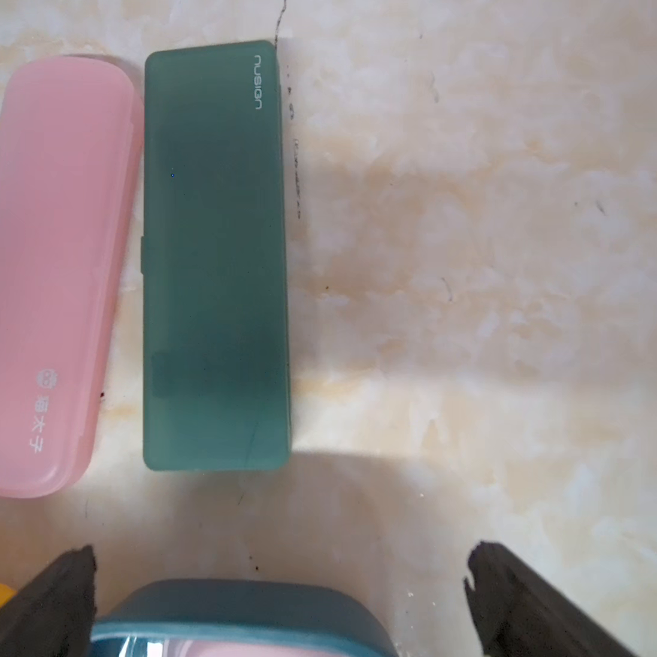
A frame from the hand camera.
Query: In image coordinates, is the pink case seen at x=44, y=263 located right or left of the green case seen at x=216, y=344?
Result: left
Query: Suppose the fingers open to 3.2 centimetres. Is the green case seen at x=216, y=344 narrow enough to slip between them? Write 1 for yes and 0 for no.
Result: 0
